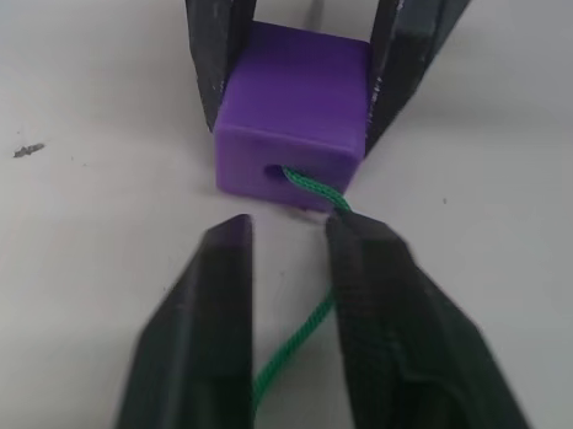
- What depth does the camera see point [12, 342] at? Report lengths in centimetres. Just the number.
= 9.6
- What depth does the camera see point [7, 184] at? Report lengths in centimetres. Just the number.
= 11.1
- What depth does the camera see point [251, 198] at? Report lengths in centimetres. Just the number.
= 11.5
